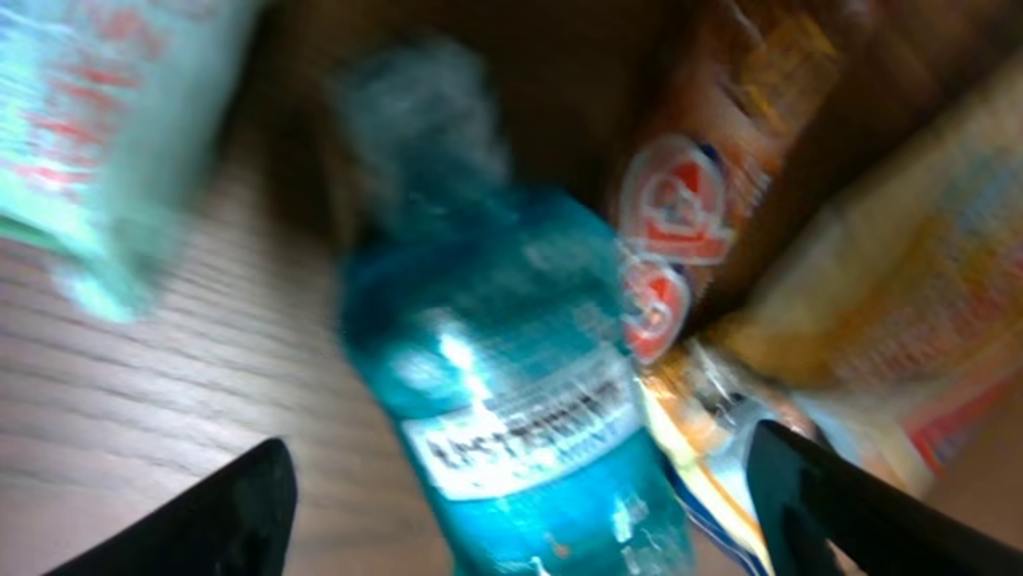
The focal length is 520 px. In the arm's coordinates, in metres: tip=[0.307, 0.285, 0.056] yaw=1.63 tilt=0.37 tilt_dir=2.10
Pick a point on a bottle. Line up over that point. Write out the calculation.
Bottle: pixel (485, 346)
Where the gripper would land: (470, 411)
Offset right in the picture ≈ 0.004 m
Offset up in the picture ≈ 0.016 m
Picture right, in the arm's axes = (cos(yaw), sin(yaw)) = (cos(1.63), sin(1.63)) = (-0.059, 0.998)
Picture up, in the arm's axes = (-sin(yaw), cos(yaw)) = (-0.998, -0.059)
Move = offset right × picture right + offset up × picture up = 0.004 × (-0.059, 0.998) + 0.016 × (-0.998, -0.059) = (-0.016, 0.003) m
Goal = tip + move = (0.307, 0.285) + (-0.016, 0.003) = (0.291, 0.288) m
Length of the move = √((-0.016)² + 0.003²) = 0.016 m
Lined up before the move (within 0.02 m)? 0.016 < 0.02, so yes
